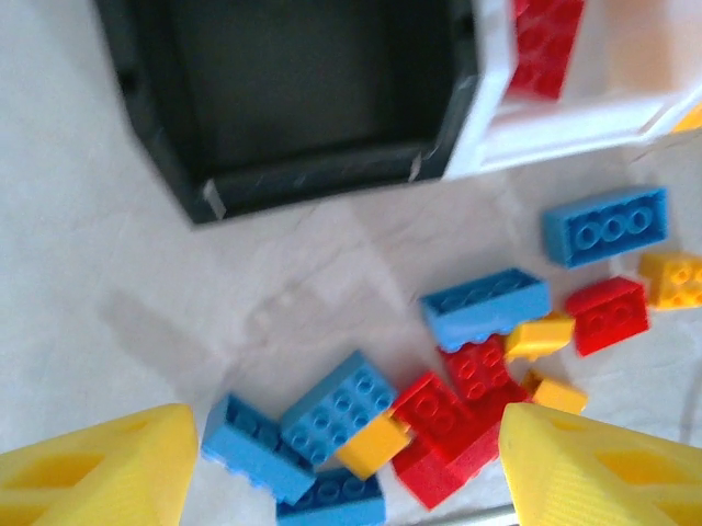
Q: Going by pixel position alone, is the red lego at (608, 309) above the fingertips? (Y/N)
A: Y.
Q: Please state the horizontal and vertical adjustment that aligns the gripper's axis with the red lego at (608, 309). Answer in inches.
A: To center the red lego at (608, 309) on the tool axis, the gripper moves 6.1 in to the right and 2.5 in down.
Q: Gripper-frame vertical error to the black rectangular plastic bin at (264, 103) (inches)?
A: You'd move 2.0 in up.
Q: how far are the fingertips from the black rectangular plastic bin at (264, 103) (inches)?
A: I estimate 6.6 in.
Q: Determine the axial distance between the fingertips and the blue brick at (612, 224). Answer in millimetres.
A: The blue brick at (612, 224): 159 mm.
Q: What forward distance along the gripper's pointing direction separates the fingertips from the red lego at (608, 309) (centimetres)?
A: 14.8 cm or so.
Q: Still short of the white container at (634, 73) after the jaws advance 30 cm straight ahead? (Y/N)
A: N
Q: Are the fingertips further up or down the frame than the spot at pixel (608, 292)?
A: The fingertips are further down in the frame.
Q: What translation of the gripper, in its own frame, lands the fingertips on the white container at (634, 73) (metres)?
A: Shift 0.149 m to the right, 0.064 m up and 0.173 m forward.
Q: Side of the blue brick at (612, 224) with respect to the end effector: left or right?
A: The blue brick at (612, 224)? right.
